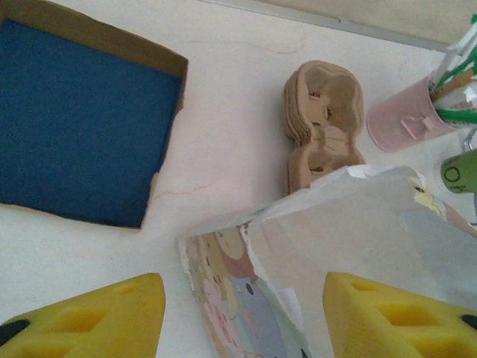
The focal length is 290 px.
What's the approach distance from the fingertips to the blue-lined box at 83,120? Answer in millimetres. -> 263
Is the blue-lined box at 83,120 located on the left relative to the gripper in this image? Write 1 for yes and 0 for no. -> 1
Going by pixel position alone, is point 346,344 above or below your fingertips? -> below
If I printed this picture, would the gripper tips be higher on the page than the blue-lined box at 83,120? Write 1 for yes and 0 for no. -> 0
